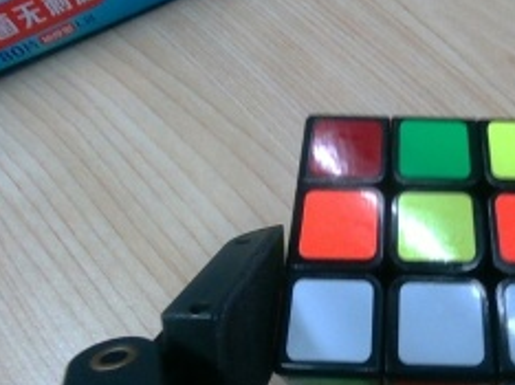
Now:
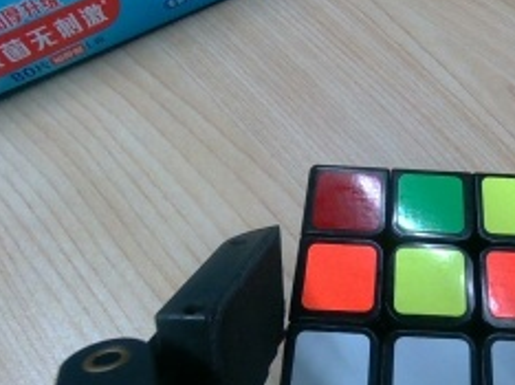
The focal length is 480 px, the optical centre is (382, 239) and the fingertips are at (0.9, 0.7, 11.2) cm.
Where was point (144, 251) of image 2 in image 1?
[136, 228]
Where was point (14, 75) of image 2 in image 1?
[2, 54]
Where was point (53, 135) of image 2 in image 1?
[43, 115]
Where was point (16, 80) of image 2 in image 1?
[4, 60]
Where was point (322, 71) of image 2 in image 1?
[318, 47]
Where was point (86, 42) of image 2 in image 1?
[76, 21]
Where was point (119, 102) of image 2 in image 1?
[110, 81]
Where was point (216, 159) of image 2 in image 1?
[211, 135]
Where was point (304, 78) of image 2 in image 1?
[300, 53]
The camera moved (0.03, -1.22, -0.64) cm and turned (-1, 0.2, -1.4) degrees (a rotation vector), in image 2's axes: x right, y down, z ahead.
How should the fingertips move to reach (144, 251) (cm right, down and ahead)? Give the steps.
In image 1: (136, 228)
Lens distortion: small
With the camera's turn undone = (136, 228) rotated by (1, -0.2, 1.4) degrees = (134, 214)
Parallax in y = 214 - 251 = -37 px
Pixels from centre = 214 - 239 = -25 px
Depth = (focal length × move down - pixels from centre × move ahead) / parallax = (480 × (-1.22) - (-25) × (-0.64)) / (-37) = (-585.6 - 16) / (-37) = -601.6 / (-37) = 16.3 cm
Right of the camera = (x - centre x) × depth / focal length = (144 - 382) × 16.3 / 480 = -8.1 cm
Down from the camera = (y - centre y) × depth / focal length = (251 - 239) × 16.3 / 480 = 0.4 cm
Offset = (right, down, depth) - fingertips = (-8.1, 0.4, 16.3) - (0.9, 0.7, 11.2) = (-9.0, -0.3, 5.1) cm
Would closing now pinch that exact spot? no
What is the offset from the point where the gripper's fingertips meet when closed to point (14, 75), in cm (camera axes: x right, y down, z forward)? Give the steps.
In image 1: (2, 54)
Lens distortion: small
With the camera's turn undone = (2, 54) rotated by (1, -0.2, 1.4) degrees = (1, 34)
Parallax in y = 34 - 75 = -41 px
Pixels from centre = 34 - 239 = -205 px
Depth = (focal length × move down - pixels from centre × move ahead) / parallax = (480 × (-1.22) - (-205) × (-0.64)) / (-41) = (-585.6 - 131.2) / (-41) = -716.8 / (-41) = 17.5 cm
Right of the camera ≈ -13.6 cm
Down from the camera ≈ -6.0 cm
Offset = (right, down, depth) - fingertips = (-13.6, -6.0, 17.5) - (0.9, 0.7, 11.2) = (-14.5, -6.7, 6.3) cm
Would closing now pinch that exact spot? no
